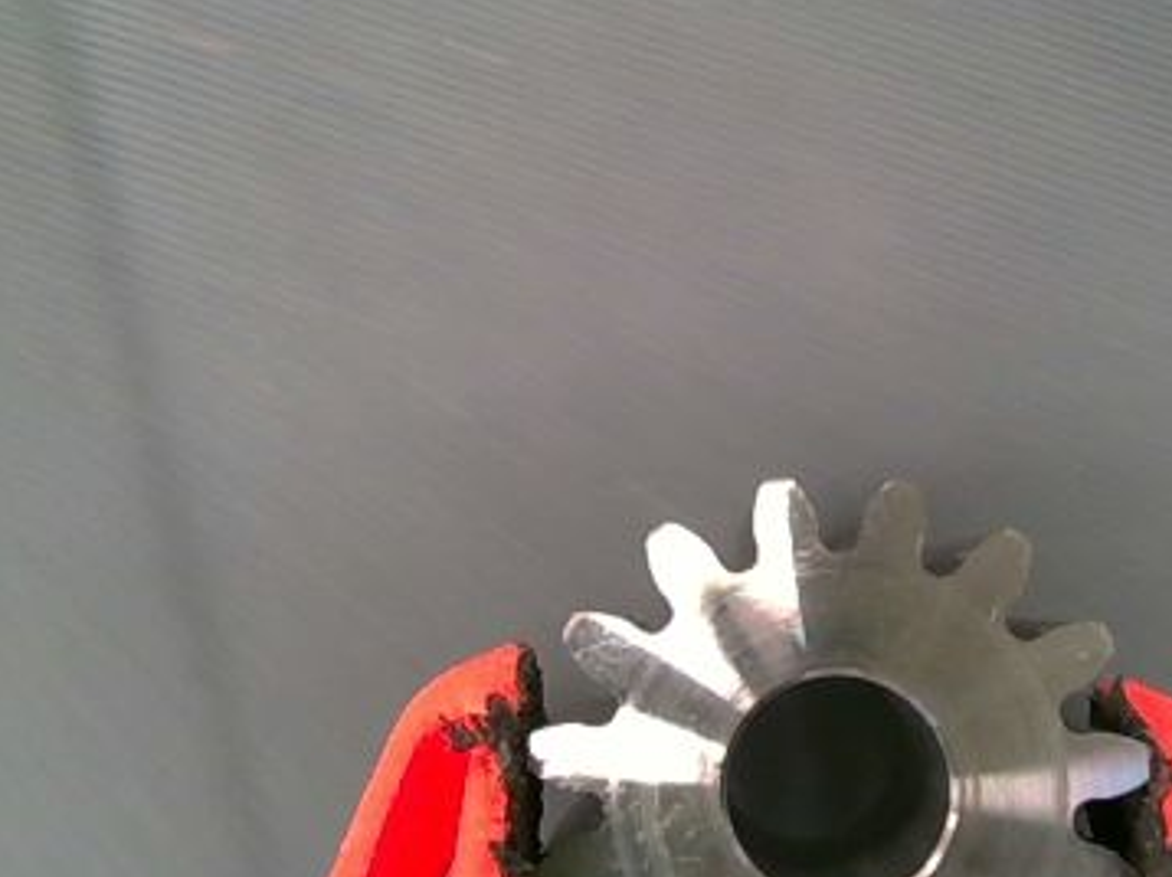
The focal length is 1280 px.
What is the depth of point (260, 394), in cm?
12.4
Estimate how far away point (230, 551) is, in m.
0.121
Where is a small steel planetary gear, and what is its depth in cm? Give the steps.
Location: (836, 829)
Endpoints: (543, 730), (1120, 866)
Size in the image = sqrt((1120 - 543)^2 + (866 - 730)^2) = 593 px
True size: about 3.9 cm
Depth = focal length * true size / size in the image = 1280 * 3.9 / 593 = 8.4 cm
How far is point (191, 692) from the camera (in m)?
0.119
